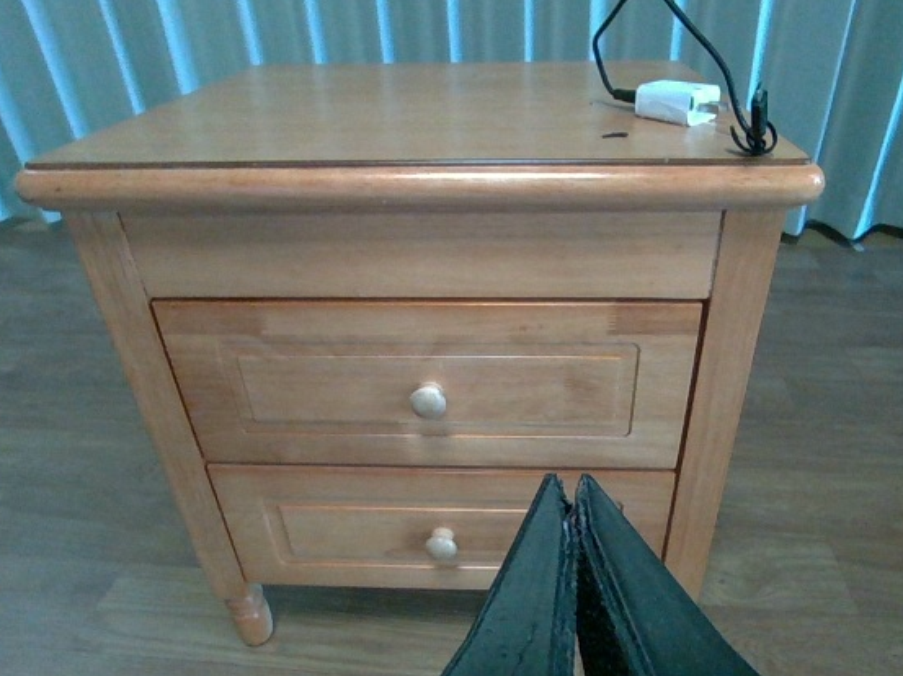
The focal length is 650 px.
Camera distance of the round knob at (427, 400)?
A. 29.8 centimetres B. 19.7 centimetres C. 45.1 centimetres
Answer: C
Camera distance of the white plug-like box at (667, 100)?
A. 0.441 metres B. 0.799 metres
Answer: A
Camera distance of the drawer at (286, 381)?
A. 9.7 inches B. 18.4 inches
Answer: B
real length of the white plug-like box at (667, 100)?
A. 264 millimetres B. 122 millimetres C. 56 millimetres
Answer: C
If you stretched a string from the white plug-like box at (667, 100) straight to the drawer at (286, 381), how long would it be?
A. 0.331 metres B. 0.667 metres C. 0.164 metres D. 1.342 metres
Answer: A
